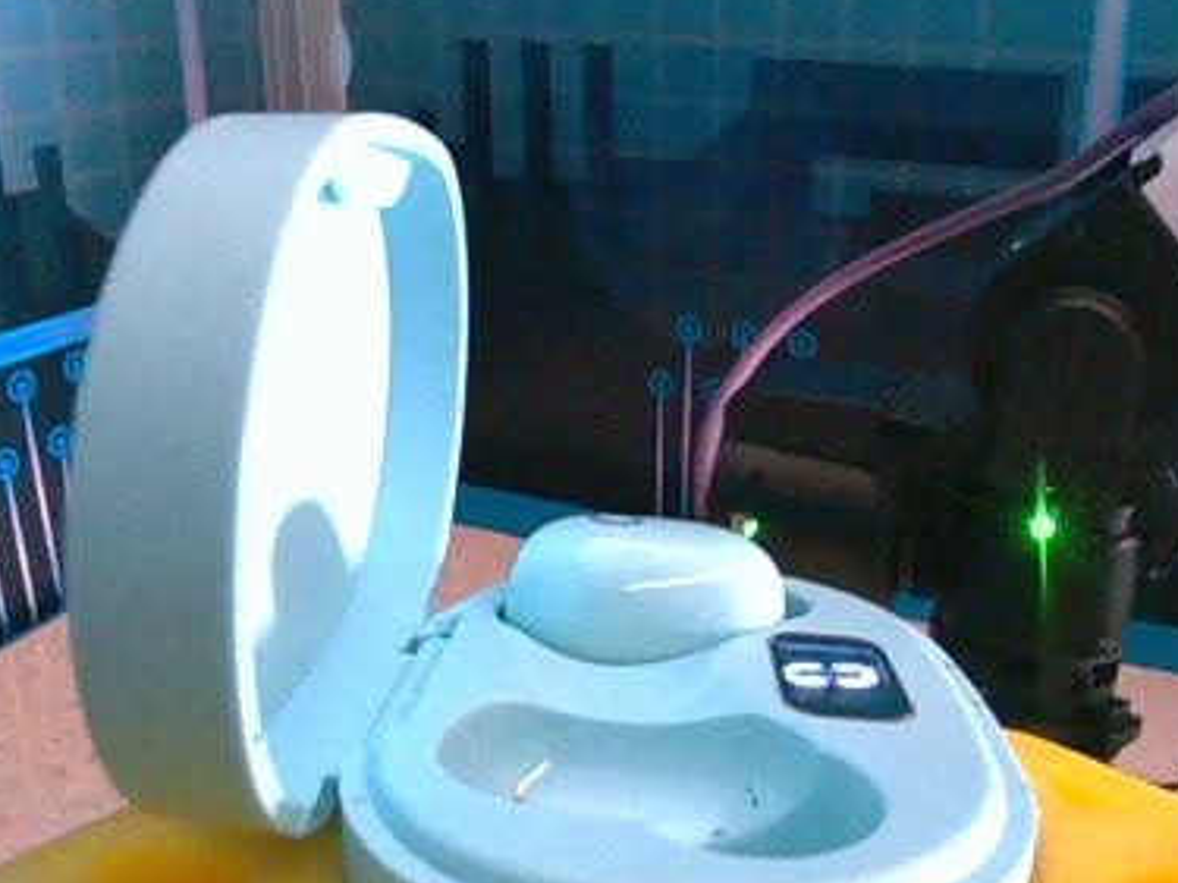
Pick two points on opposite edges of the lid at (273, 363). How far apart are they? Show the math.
Actual span ≈ 3.6 cm
Edges: (232, 822), (296, 115)
Span in the image = √((296 - 232)² + (822 - 115)²) = 710 px
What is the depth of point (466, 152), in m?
0.785
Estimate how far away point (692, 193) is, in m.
0.732
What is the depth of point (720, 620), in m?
0.086
